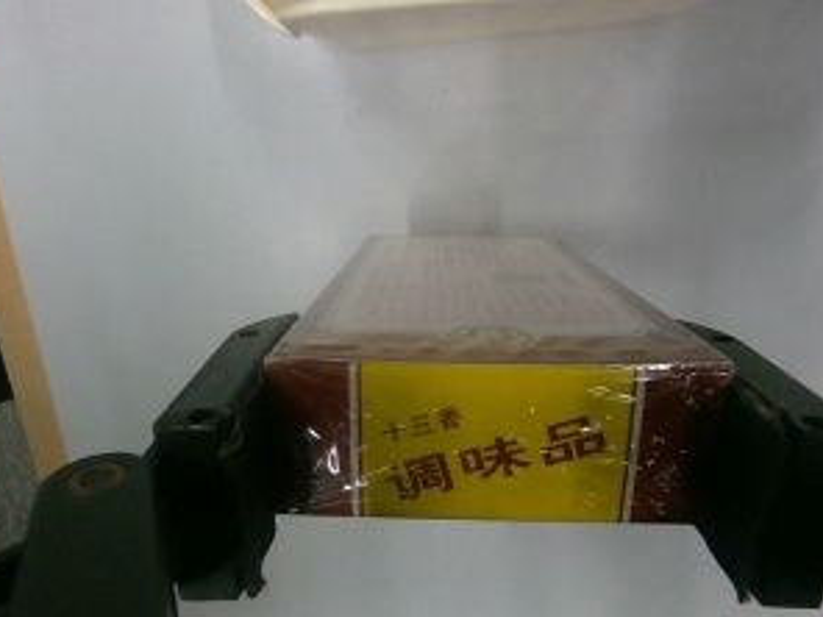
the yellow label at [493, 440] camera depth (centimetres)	6.7
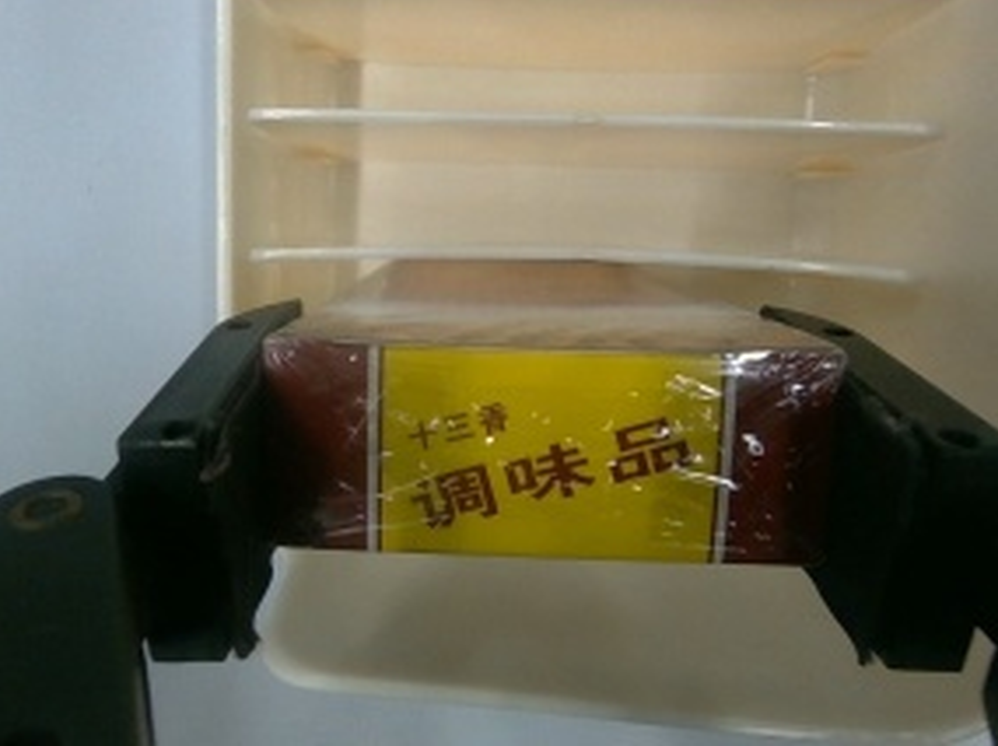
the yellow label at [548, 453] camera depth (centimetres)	6.7
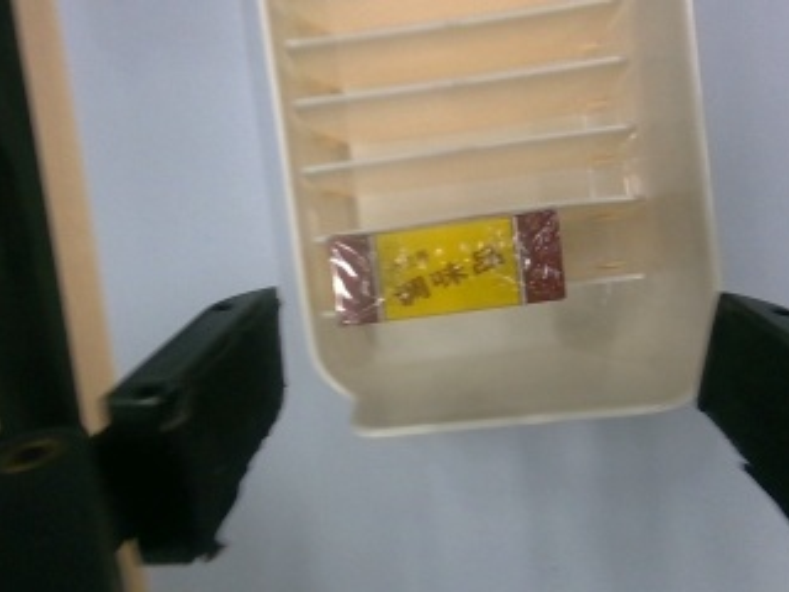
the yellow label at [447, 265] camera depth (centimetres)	13.4
